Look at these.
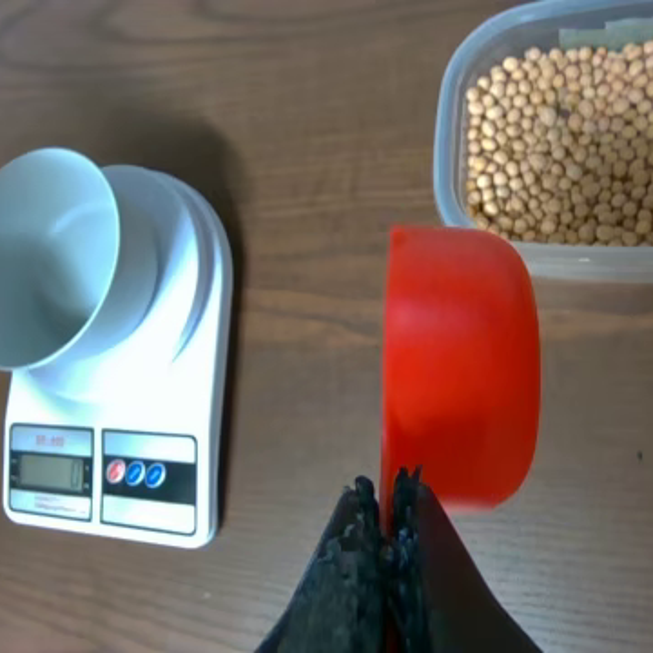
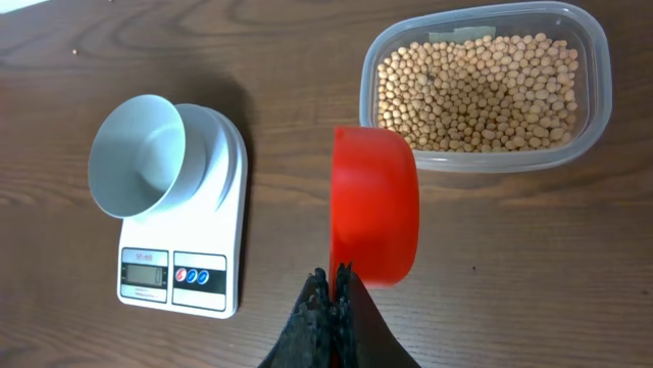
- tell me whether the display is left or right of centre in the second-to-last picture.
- Left.
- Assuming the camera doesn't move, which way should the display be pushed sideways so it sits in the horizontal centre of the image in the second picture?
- Right.
